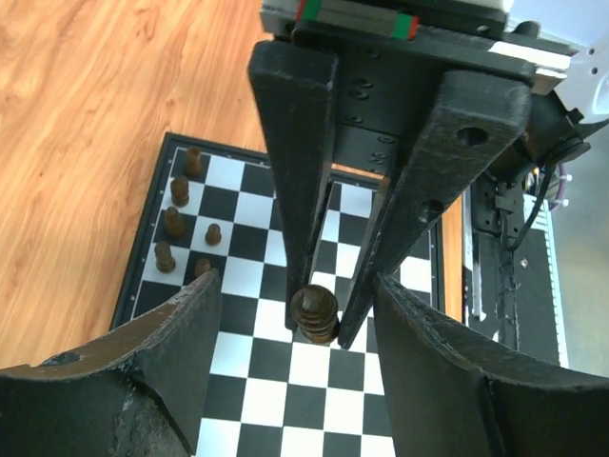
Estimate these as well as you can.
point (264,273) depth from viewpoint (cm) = 40
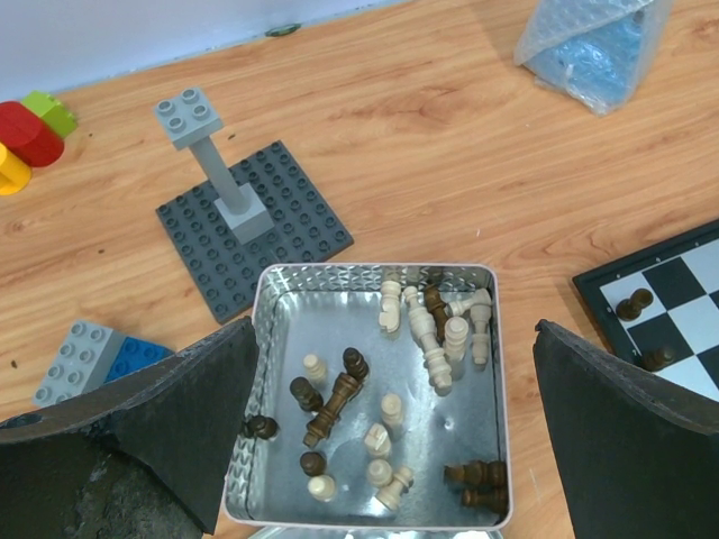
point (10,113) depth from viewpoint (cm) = 47
